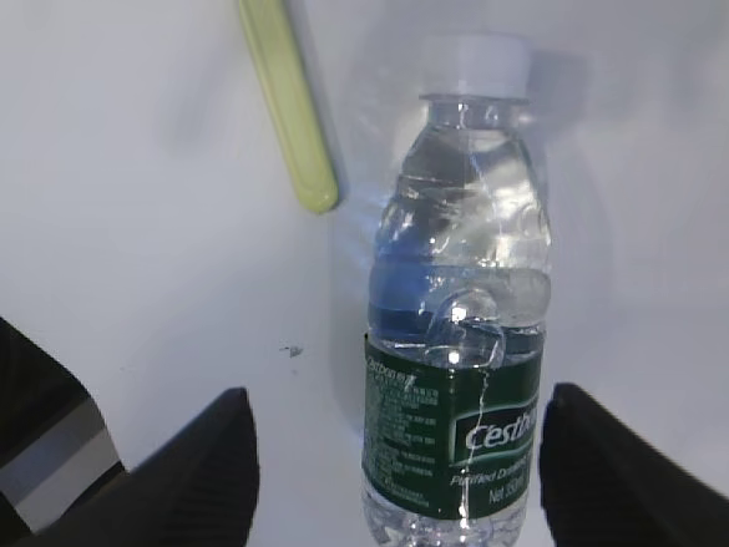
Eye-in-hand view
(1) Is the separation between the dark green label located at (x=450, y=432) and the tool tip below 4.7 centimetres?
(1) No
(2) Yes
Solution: 1
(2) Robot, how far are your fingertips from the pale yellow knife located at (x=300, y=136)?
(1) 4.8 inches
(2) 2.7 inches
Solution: 1
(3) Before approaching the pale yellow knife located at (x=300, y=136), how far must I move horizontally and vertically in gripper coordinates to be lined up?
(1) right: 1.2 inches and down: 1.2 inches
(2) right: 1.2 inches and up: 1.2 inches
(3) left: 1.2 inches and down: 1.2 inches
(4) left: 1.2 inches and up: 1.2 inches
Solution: 4
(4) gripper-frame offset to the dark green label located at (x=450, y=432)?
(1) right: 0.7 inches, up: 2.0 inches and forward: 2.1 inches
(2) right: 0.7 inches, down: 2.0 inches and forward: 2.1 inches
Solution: 2
